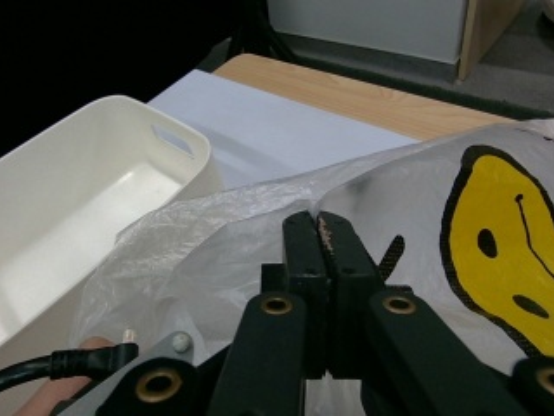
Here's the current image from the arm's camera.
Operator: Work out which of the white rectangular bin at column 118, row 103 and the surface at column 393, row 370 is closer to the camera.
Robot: the surface at column 393, row 370
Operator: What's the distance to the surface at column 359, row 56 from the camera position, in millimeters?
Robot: 1608 mm
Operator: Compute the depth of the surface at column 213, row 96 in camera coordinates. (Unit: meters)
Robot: 0.529 m
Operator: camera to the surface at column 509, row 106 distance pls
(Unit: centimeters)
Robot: 125.4 cm
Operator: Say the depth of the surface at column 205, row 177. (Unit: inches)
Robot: 11.5 in
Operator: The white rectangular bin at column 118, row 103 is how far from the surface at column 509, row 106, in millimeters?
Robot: 1303 mm
